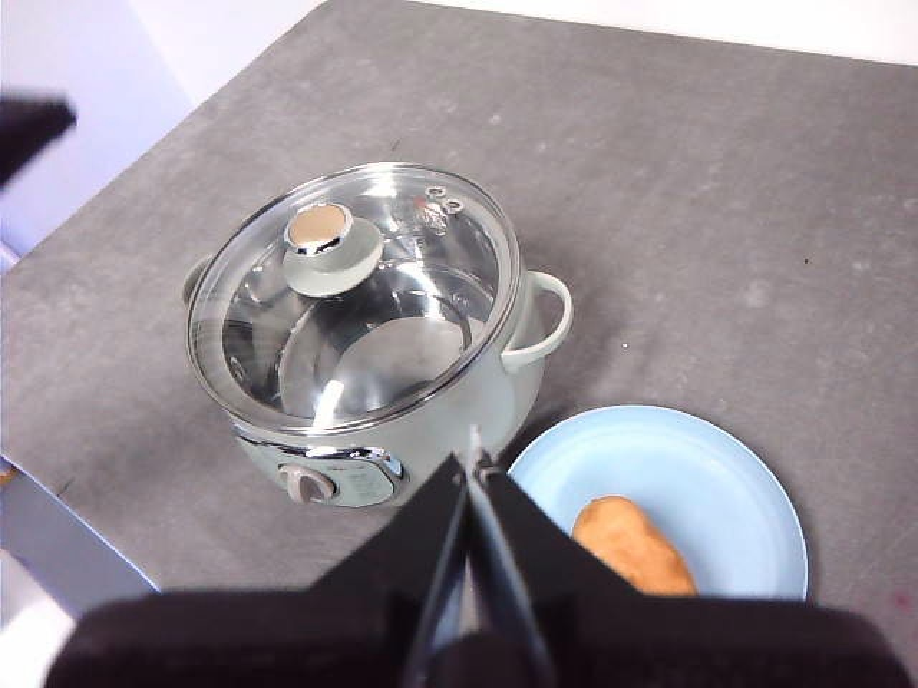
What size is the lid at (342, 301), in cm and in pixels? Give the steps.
True size ≈ 24.1 cm
Edge pixels: (193, 359), (514, 236)
Apparent size = √((514 - 193)² + (359 - 236)²) = 344 px
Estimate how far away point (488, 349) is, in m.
0.403
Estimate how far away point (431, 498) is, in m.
0.105
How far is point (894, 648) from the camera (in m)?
0.378
